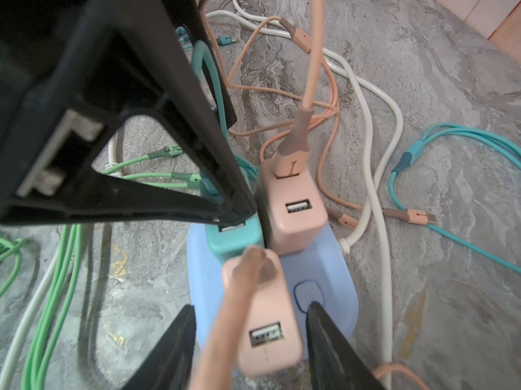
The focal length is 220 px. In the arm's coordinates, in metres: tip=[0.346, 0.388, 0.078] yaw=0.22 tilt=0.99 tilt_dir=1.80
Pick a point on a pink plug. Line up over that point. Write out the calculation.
Pink plug: pixel (264, 324)
Going straight down, the gripper lands at: (244, 314)
Gap right in the image ≈ 0.007 m
Gap up in the image ≈ -0.004 m
Image right, in the arm's axes = (cos(yaw), sin(yaw)) = (cos(0.22), sin(0.22)) = (0.976, 0.218)
Image up, in the arm's axes = (-sin(yaw), cos(yaw)) = (-0.218, 0.976)
Move = gap right * image right + gap up * image up = 0.007 * (0.976, 0.218) + (-0.004) * (-0.218, 0.976) = (0.008, -0.002) m
Target = tip + move = (0.346, 0.388) + (0.008, -0.002) = (0.354, 0.386) m
Length of the move = sqrt(0.008^2 + (-0.002)^2) = 0.008 m
Lined up before moving (within 0.02 m)? 0.008 < 0.02, so yes
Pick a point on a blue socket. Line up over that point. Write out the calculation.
Blue socket: pixel (331, 266)
Going straight down, the gripper lands at: (244, 314)
Gap right in the image ≈ 0.052 m
Gap up in the image ≈ 0.024 m
Image right, in the arm's axes = (cos(yaw), sin(yaw)) = (cos(0.22), sin(0.22)) = (0.976, 0.218)
Image up, in the arm's axes = (-sin(yaw), cos(yaw)) = (-0.218, 0.976)
Move = gap right * image right + gap up * image up = 0.052 * (0.976, 0.218) + 0.024 * (-0.218, 0.976) = (0.046, 0.035) m
Target = tip + move = (0.346, 0.388) + (0.046, 0.035) = (0.392, 0.423) m
Length of the move = sqrt(0.046^2 + 0.035^2) = 0.058 m
Lined up before moving (within 0.02 m)? 0.058 >= 0.02, so no
